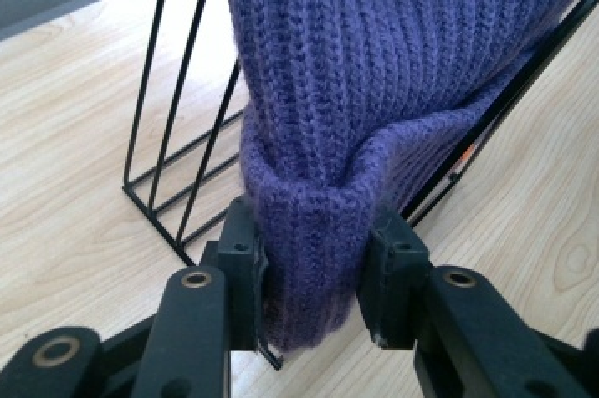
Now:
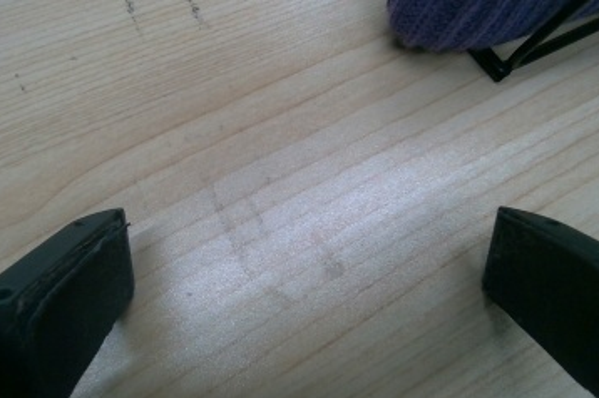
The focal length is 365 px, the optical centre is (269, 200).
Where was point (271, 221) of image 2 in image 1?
out of view
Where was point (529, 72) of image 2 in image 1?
[296, 355]
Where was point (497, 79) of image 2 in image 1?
[278, 367]
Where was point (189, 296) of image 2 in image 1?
out of view
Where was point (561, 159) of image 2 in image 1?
out of view
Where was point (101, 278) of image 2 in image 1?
on the gripper
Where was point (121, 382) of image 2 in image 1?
out of view
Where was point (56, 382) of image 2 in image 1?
on the gripper
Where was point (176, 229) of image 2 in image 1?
out of view
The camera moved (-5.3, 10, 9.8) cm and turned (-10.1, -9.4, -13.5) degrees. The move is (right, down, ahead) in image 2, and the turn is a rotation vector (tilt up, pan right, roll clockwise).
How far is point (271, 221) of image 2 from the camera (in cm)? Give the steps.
Match in image 1: out of view, so can't triangulate
Estimated depth ≈ 10.6 cm
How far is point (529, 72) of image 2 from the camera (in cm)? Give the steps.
Match in image 1: (296, 355)
Lens distortion: small
With the camera's turn undone = (296, 355) rotated by (10.1, 9.4, 13.5) degrees = (325, 295)
Shift in y = 295 - 72 = 223 px
Pixels from centre = 295 - 200 = 95 px
Depth = (focal length * move down - pixels from centre * move ahead) / shift = (365 * 10 - 95 * 9.8) / 223 = (3650 - 931) / 223 = 2719 / 223 = 12.2 cm
